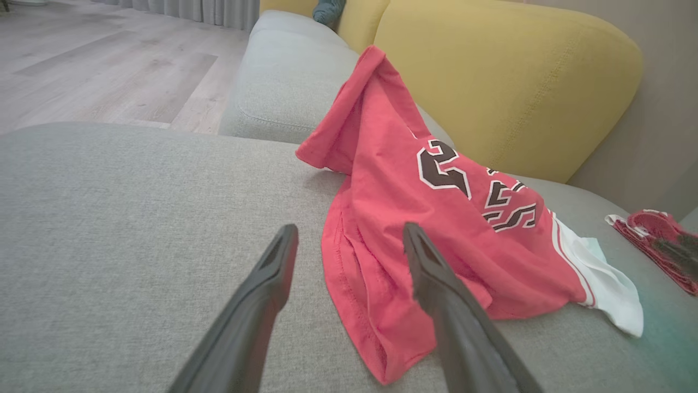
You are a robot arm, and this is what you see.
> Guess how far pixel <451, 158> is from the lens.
250 millimetres
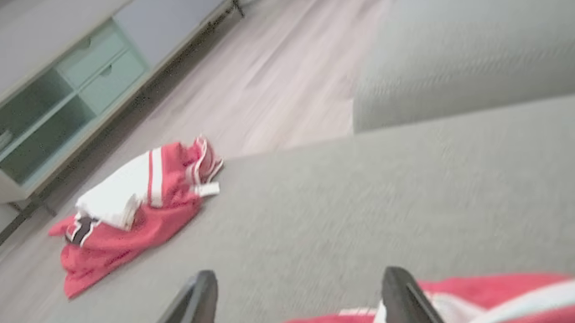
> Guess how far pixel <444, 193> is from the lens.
255 millimetres
